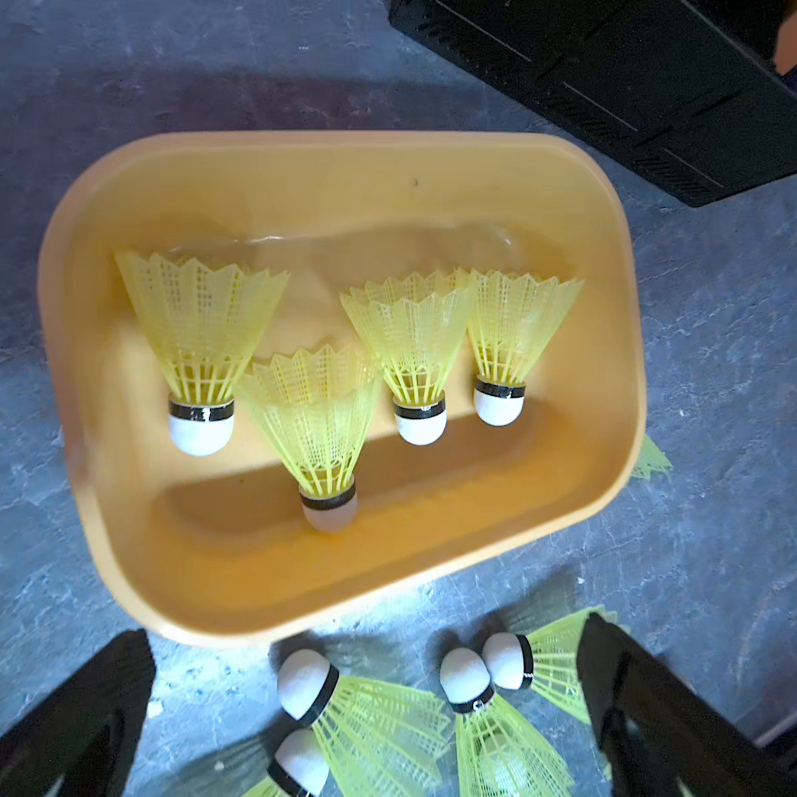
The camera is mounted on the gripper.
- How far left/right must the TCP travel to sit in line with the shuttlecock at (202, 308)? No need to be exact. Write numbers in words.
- six centimetres left
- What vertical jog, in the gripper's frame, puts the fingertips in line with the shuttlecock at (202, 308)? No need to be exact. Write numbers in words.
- four centimetres up
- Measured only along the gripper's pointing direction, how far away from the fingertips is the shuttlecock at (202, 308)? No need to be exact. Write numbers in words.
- nine centimetres
